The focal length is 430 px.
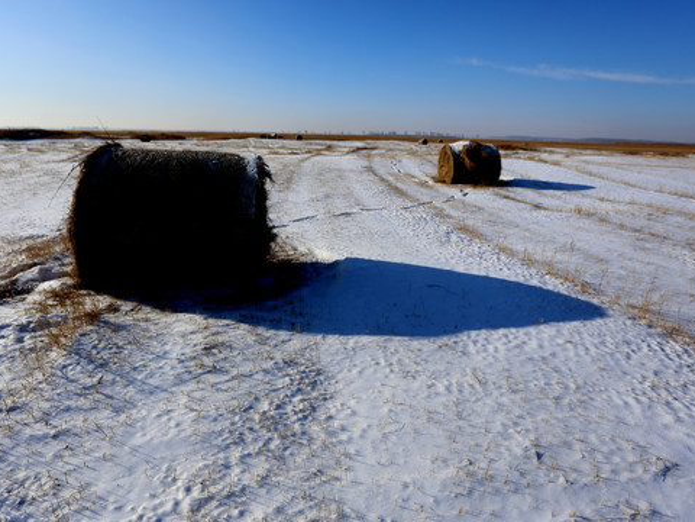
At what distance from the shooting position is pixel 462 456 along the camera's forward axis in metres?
4.40

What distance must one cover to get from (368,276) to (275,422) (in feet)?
15.8

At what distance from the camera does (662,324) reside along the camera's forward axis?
24.4ft

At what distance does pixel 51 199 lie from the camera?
17.1 m

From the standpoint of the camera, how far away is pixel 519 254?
36.9ft

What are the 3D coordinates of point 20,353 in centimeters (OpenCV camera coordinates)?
(-432, 121, 555)

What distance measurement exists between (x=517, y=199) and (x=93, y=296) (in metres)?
17.3

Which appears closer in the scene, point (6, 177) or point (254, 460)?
point (254, 460)

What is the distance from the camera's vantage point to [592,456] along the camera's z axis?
448cm

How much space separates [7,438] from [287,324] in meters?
3.85

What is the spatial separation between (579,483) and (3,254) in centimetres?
1206

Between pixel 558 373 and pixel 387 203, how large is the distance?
40.5 feet

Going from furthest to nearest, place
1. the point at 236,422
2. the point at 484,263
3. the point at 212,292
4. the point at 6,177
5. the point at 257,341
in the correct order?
the point at 6,177 > the point at 484,263 > the point at 212,292 > the point at 257,341 > the point at 236,422

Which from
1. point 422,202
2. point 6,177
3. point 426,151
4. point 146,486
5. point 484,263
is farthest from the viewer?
point 426,151

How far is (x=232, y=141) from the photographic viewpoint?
61.9 metres

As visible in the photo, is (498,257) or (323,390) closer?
(323,390)

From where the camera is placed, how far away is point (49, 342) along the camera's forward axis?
585 cm

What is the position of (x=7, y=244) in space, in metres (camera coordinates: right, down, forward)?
(-8.85, -0.43, 10.93)

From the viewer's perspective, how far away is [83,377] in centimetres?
524

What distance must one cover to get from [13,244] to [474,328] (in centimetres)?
1153

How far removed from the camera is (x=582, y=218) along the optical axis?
15638 millimetres

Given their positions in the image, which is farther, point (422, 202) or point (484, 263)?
point (422, 202)

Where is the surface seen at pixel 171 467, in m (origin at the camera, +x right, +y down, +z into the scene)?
(-1.66, 1.94, 4.00)
